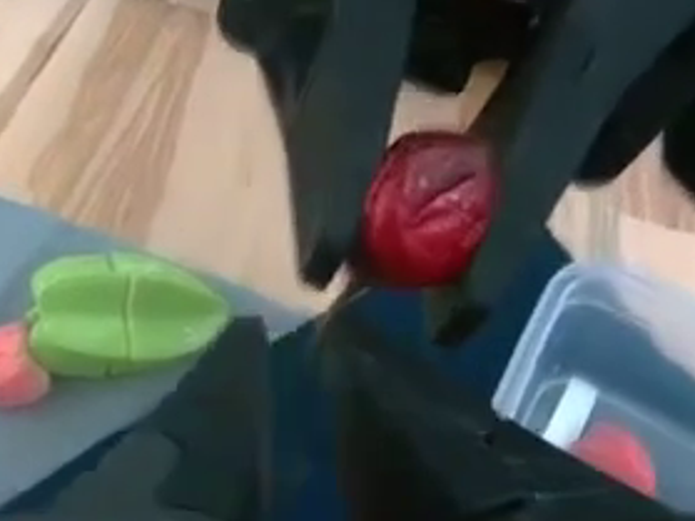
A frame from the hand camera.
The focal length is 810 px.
Q1. Checking: how far is the spot at pixel (33, 310) from the spot at pixel (357, 218)? (Unit: mm) A rough figure will do. Write numbers in words.
A1. Two hundred seventeen millimetres

Q2. What's the depth to the spot at pixel (33, 310)? (Unit: mm) A rough figure will do. Write numbers in words.
A2. Two hundred eighty-seven millimetres

Q3. Let me know whether the small red berry at pixel (429, 208) is farther from the camera than 160 millimetres. Yes or no?
A3. No

